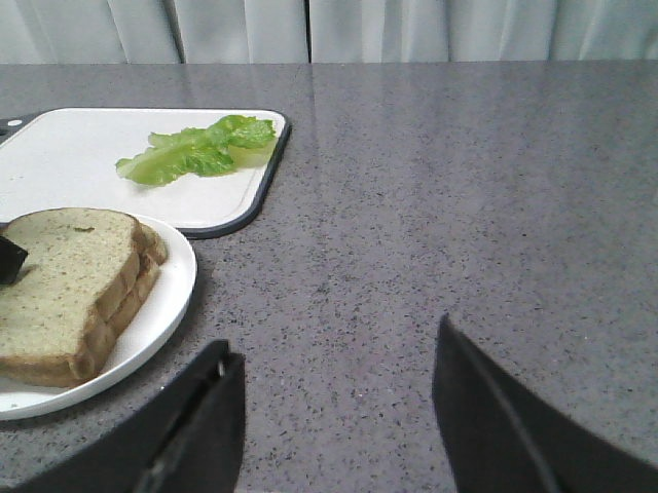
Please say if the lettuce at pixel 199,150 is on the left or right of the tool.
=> Left
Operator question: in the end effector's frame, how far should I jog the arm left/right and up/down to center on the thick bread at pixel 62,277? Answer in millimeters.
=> Left: 168 mm and down: 65 mm
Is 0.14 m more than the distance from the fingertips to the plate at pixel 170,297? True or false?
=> False
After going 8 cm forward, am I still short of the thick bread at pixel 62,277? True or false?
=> True
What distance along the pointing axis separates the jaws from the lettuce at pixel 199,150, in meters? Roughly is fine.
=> Around 0.39 m
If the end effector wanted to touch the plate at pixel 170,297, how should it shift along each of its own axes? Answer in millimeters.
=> Left: 110 mm, down: 89 mm and forward: 208 mm
